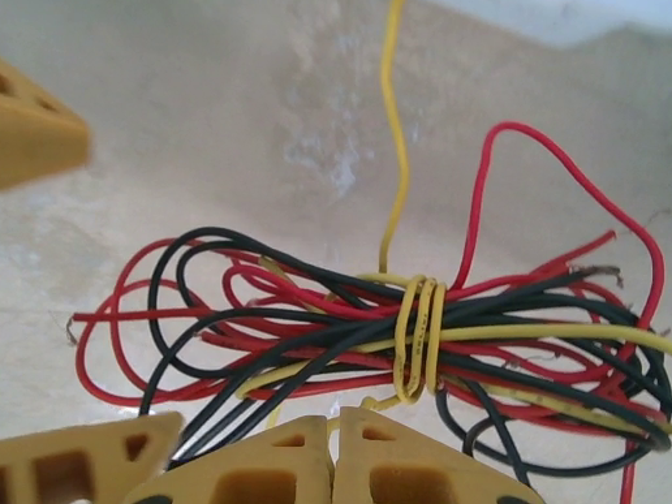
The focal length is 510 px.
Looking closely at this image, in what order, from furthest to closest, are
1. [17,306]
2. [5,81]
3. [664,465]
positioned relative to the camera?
1. [17,306]
2. [664,465]
3. [5,81]

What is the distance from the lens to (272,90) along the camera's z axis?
281 mm

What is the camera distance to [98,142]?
0.288 meters

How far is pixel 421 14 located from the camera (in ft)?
0.907

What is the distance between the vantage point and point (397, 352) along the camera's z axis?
13.9cm

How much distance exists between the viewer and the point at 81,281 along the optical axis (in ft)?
0.927

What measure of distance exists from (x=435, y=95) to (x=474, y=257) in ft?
0.289

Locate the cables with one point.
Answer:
[309,319]

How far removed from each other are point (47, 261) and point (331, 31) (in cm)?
20.3

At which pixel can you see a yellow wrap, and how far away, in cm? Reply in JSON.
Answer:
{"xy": [417, 334], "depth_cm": 13.7}

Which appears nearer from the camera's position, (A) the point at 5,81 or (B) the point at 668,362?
(A) the point at 5,81

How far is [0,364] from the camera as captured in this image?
0.283m

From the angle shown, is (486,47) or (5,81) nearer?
(5,81)

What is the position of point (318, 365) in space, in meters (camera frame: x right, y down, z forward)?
(-0.005, 0.031, 0.141)

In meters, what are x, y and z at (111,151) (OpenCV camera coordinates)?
(-0.126, -0.057, 0.287)

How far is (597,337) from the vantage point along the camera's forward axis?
13.6 centimetres

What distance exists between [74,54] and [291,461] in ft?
0.985

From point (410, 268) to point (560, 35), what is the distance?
0.133 metres

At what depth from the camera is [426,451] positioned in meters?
0.075
